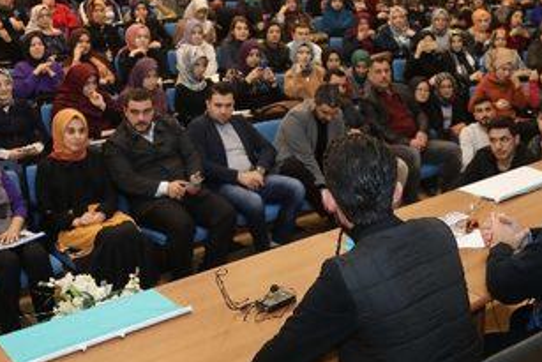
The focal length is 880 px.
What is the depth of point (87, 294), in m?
3.070
